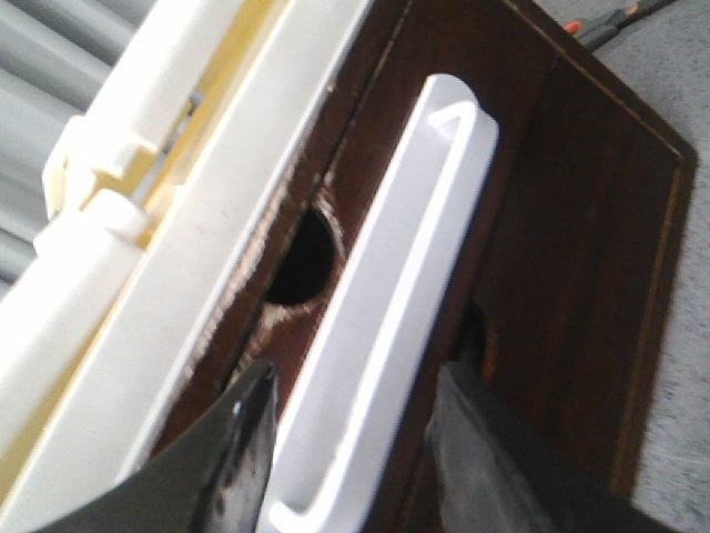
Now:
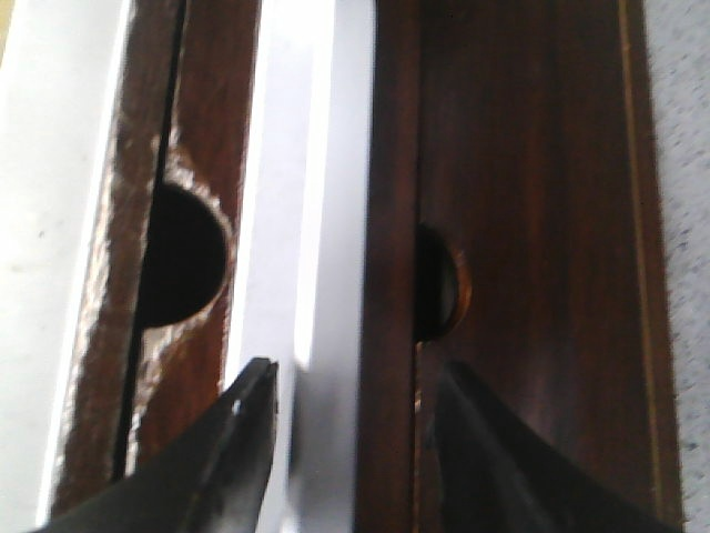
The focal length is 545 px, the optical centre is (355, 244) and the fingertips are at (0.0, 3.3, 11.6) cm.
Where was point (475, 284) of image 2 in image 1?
[499, 363]
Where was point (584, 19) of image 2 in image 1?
[641, 190]
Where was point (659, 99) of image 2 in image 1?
[683, 272]
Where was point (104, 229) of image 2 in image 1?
[267, 225]
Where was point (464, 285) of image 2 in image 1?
[491, 362]
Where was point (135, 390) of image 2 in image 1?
[248, 343]
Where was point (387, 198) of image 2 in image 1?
[457, 274]
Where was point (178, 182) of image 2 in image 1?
[320, 208]
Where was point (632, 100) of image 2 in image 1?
[661, 264]
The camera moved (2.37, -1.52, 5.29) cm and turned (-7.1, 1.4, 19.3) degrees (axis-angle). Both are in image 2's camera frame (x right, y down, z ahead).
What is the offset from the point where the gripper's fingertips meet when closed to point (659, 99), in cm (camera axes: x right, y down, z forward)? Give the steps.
Match in image 1: (683, 272)
Lens distortion: small, but the shift is too small to rely on once the turn is undone
Depth ≈ 24.1 cm
Right of the camera ≈ 13.3 cm
Down from the camera ≈ -6.3 cm
From the fingertips = (right, down, depth) - fingertips = (13.3, -6.3, 24.1) - (0.0, 3.3, 11.6) = (13.3, -9.6, 12.5) cm
Between the fingers? no
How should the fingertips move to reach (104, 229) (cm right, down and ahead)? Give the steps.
Match in image 1: (267, 225)
Lens distortion: small
With the camera's turn undone = (267, 225) rotated by (7.1, -1.4, -19.3) degrees = (240, 191)
Parallax in x = 240 - 104 = 136 px
Pixels from centre = 240 - 355 = -115 px
Depth = (focal length × move right - pixels from centre × move ahead) / parallax = (545 × 2.37 - (-115) × 5.29) / 136 = (1291.65 - (-608.35)) / 136 = 1900 / 136 = 14.0 cm
Right of the camera = (x - centre x) × depth / focal length = (104 - 355) × 14.0 / 545 = -6.4 cm
Down from the camera = (y - centre y) × depth / focal length = (229 - 244) × 14.0 / 545 = -0.4 cm
From the fingertips = (right, down, depth) - fingertips = (-6.4, -0.4, 14.0) - (0.0, 3.3, 11.6) = (-6.4, -3.7, 2.4) cm
Between the fingers? no
